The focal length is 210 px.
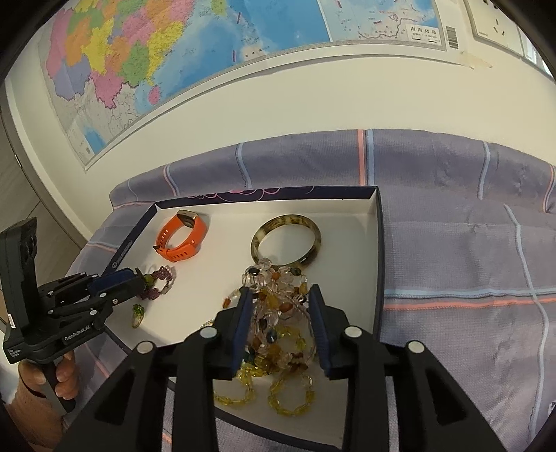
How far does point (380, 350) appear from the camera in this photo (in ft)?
0.22

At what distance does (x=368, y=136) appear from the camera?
0.21 metres

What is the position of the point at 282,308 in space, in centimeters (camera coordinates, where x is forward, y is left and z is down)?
(12.1, -0.2, 4.0)

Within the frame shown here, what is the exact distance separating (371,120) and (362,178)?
0.07m

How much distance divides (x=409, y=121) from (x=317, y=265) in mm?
203

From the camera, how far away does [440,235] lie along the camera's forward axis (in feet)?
0.47

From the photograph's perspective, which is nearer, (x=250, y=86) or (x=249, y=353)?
(x=249, y=353)

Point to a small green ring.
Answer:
(138, 313)

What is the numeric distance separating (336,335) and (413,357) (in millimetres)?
33

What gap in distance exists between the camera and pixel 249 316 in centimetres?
9.4

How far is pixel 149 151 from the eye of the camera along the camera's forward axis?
13.51 inches

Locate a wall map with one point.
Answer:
[139, 52]

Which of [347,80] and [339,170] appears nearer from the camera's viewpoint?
[347,80]

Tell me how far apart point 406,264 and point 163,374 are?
0.17m

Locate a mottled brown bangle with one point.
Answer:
(286, 240)

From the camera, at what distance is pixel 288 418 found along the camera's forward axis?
3.73 inches

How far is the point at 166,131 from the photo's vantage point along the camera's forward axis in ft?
0.98

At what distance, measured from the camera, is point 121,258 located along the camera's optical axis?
0.748ft

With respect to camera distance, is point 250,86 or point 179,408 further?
point 250,86

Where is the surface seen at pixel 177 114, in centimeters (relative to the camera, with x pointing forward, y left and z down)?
(26.8, 16.3, -20.1)
